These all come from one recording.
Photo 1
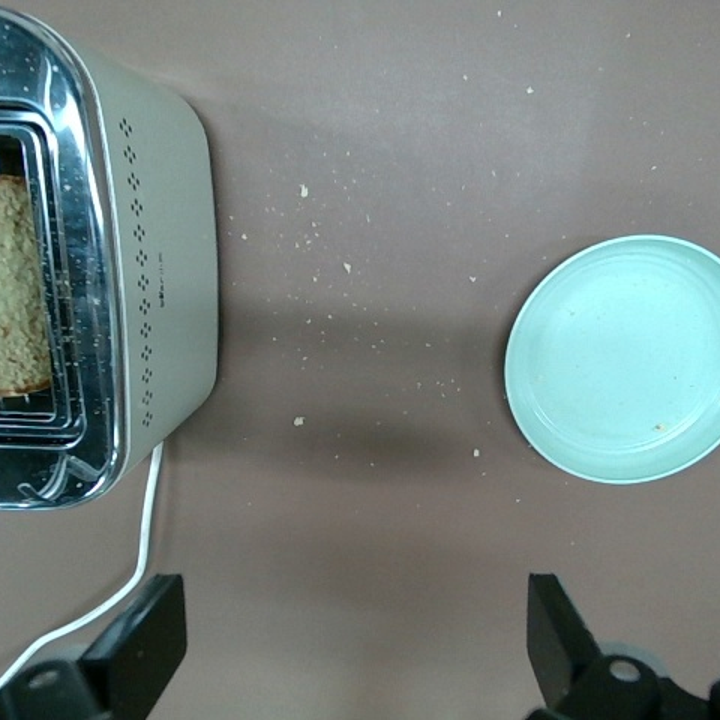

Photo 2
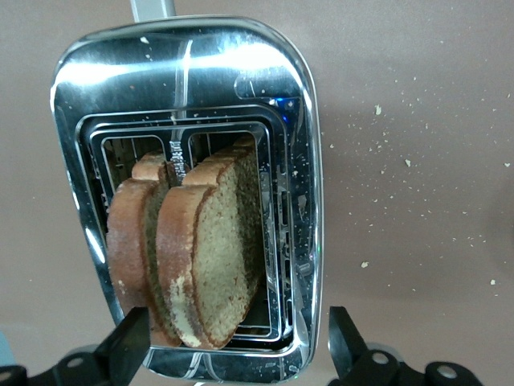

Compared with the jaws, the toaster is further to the left in the image.
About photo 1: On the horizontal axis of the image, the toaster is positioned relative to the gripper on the left.
